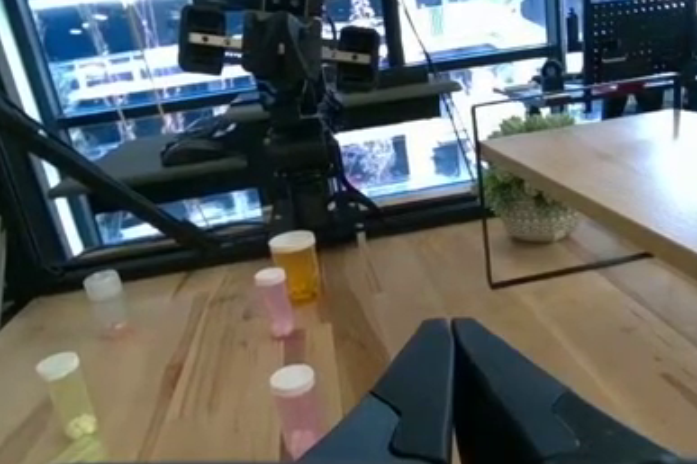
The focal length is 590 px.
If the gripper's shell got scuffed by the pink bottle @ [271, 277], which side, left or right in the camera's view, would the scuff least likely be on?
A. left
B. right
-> B
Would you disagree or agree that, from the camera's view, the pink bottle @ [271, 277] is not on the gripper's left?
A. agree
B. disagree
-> B
